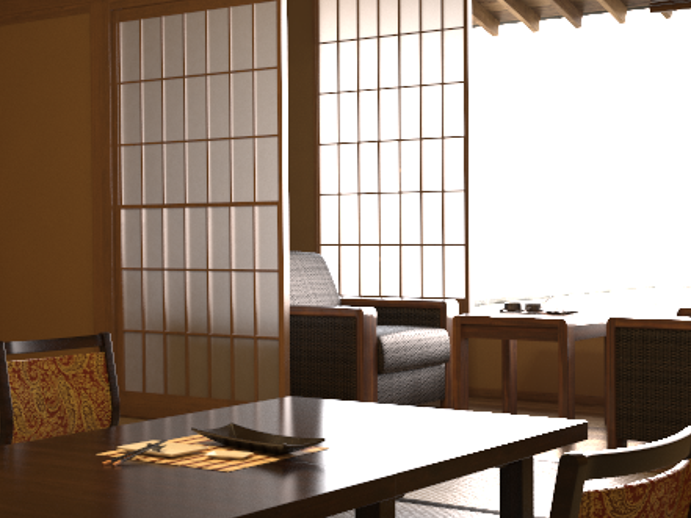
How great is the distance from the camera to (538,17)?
9.05m

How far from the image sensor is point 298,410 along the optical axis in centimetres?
405

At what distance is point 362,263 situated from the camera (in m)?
12.5

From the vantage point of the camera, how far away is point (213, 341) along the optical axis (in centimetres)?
932

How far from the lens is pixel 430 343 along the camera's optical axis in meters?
6.64

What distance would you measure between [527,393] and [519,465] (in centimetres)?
351

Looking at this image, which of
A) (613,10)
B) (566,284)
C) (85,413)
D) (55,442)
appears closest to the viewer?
(55,442)

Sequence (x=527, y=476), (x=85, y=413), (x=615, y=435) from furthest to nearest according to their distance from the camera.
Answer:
1. (x=615, y=435)
2. (x=85, y=413)
3. (x=527, y=476)

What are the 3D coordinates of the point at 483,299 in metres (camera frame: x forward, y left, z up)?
(9.96, -0.96, -0.29)

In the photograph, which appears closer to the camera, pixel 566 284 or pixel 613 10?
pixel 613 10

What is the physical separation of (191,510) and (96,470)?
51cm

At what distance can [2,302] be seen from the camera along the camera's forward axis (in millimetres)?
6994

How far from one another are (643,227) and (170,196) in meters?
5.18

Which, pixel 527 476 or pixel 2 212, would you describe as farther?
pixel 2 212

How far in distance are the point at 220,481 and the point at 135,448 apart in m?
0.44

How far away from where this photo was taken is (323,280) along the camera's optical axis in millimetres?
7076

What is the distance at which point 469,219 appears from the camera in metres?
7.41

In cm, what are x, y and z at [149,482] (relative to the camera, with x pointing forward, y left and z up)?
(289, 41, -47)

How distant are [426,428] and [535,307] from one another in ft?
8.84

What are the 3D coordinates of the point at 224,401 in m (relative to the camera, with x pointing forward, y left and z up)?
(6.23, 0.54, -0.64)

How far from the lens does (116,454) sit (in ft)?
10.6

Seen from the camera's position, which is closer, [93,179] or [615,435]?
[615,435]

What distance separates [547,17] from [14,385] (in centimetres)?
570
